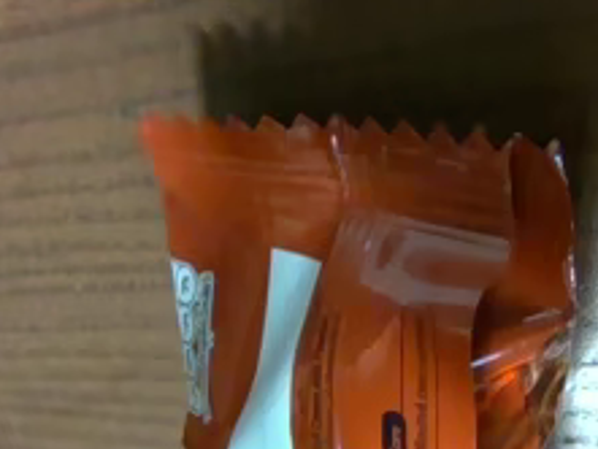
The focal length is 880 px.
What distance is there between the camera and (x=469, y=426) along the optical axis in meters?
0.08

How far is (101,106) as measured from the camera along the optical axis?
4.76 inches

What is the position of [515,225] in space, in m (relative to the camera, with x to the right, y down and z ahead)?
(0.019, 0.000, 0.077)

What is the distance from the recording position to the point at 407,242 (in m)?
0.08

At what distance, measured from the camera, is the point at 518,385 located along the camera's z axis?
0.08 meters

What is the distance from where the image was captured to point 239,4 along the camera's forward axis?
105mm

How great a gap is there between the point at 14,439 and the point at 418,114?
95 mm

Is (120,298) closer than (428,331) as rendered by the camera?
No

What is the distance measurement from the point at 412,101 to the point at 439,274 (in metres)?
0.03

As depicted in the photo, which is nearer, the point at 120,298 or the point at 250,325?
the point at 250,325

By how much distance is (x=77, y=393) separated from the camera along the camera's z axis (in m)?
0.14

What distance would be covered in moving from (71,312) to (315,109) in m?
0.05

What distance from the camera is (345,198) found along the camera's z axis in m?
0.09

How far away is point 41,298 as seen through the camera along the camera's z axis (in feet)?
0.46

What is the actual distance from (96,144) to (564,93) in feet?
0.21

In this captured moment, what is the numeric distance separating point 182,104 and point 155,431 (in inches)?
2.03

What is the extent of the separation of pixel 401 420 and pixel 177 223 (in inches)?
1.36

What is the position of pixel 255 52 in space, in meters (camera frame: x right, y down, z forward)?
(-0.004, -0.019, 0.106)

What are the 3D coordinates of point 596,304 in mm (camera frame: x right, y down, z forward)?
(33, 9, 93)

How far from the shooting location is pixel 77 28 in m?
0.12
